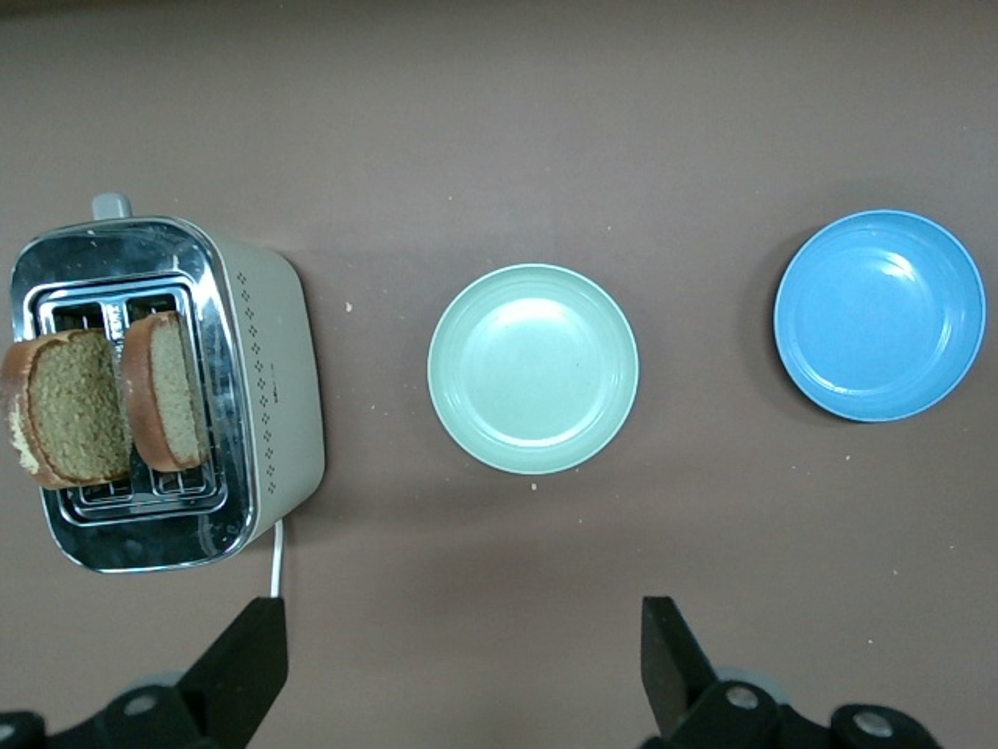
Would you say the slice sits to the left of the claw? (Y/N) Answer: Y
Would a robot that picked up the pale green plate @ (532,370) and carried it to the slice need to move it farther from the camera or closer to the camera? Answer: closer
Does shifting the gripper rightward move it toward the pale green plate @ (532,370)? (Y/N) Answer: Y
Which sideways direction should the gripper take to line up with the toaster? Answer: left
